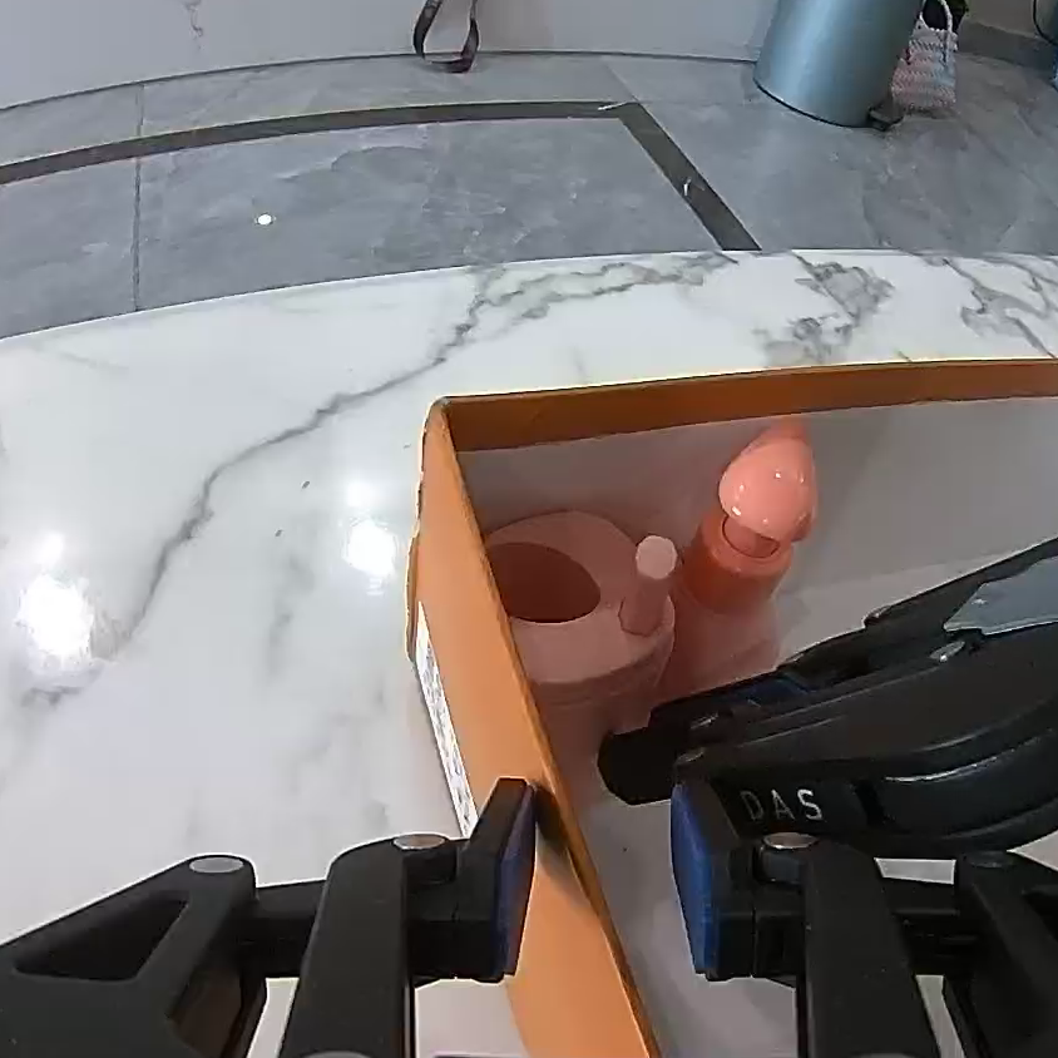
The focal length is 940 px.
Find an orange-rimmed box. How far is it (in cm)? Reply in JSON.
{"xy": [948, 465], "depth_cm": 29.0}
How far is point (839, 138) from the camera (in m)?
1.474
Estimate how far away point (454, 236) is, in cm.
107.9
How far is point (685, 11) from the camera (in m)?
1.454
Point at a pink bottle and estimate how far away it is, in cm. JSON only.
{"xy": [732, 567], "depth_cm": 23.0}
